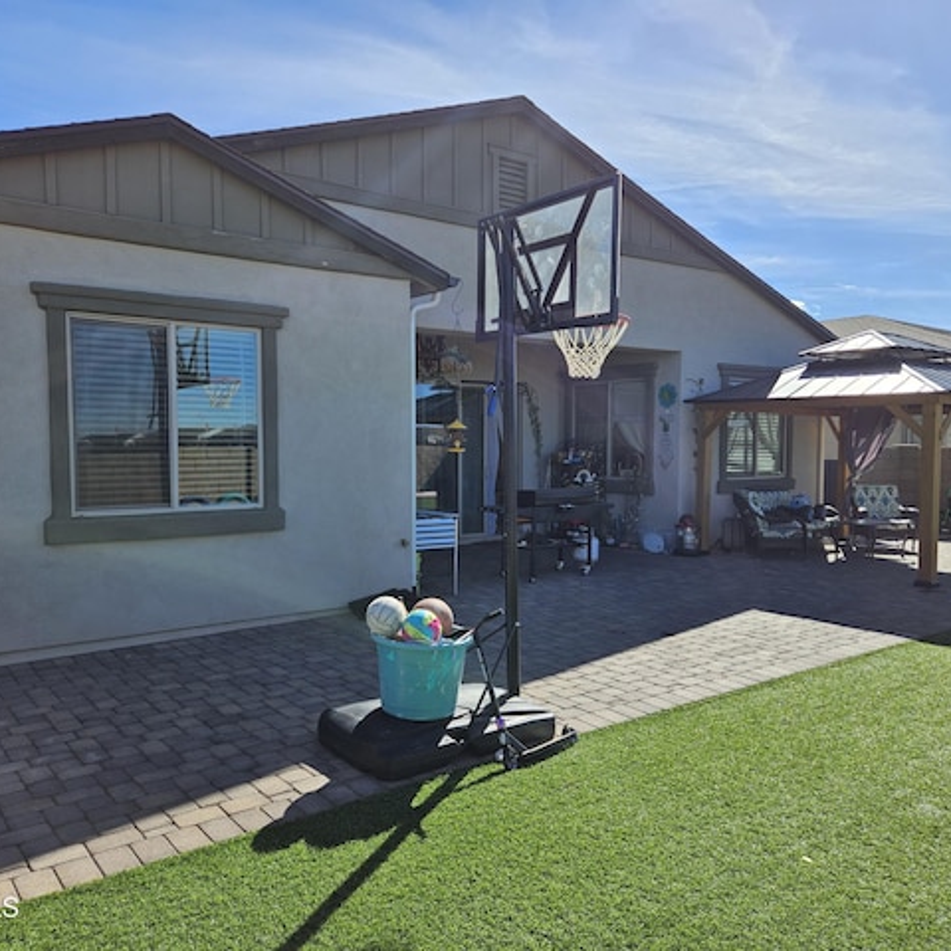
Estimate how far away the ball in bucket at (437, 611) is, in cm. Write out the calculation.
Edges: (418, 601), (452, 633)
Actual size ≈ 25.2 cm
Size in pixels = √((452 - 418)² + (633 - 601)²) = 47 px
Focal length ≈ 780 px
Distance = focal length × actual size / size in pixels = 780 × 25.2 / 47 = 418.2 cm
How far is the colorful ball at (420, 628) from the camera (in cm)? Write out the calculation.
Edges: (400, 630), (442, 630)
Actual size ≈ 21.5 cm
Size in pixels = 442 - 400 = 42 px
Distance = focal length × actual size / size in pixels = 780 × 21.5 / 42 = 399.3 cm
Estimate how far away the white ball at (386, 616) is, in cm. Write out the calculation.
Edges: (385, 595), (385, 638)
Actual size ≈ 22.2 cm
Size in pixels = 638 - 595 = 43 px
Distance = focal length × actual size / size in pixels = 780 × 22.2 / 43 = 402.7 cm
